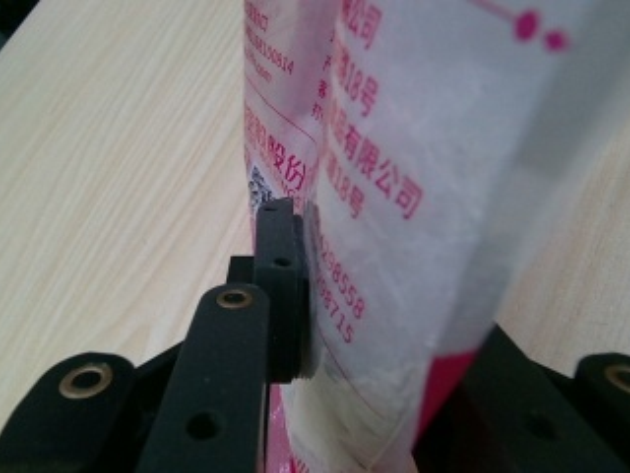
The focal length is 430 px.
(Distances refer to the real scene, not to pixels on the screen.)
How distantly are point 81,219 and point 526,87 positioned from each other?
24.2cm

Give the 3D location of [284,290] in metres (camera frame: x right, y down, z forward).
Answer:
(-0.006, 0.011, 0.084)

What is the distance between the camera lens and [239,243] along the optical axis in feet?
0.595

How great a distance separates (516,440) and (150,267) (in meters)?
0.176

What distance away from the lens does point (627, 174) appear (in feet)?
0.450

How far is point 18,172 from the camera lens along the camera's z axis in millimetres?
279

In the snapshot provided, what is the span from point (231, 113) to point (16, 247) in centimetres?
15.4

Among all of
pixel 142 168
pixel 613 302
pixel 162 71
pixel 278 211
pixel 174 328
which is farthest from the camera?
pixel 162 71

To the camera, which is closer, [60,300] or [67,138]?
[60,300]

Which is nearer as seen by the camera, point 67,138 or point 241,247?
point 241,247

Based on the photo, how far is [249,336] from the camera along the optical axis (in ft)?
0.215

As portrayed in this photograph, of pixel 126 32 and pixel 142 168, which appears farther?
pixel 126 32

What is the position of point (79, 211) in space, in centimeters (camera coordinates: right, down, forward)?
(-13.4, -1.4, 23.3)

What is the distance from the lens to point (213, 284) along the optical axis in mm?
177

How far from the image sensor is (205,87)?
238 millimetres

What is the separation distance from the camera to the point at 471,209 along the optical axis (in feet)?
0.149

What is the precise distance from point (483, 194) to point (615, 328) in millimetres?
105

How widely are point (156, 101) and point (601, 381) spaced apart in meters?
0.254

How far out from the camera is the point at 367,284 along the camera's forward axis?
5.9 centimetres

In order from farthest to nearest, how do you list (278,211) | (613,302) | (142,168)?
(142,168) > (613,302) > (278,211)

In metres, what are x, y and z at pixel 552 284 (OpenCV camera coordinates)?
(0.070, 0.014, 0.132)

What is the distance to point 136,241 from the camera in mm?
206

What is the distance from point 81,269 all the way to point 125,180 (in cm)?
5.3
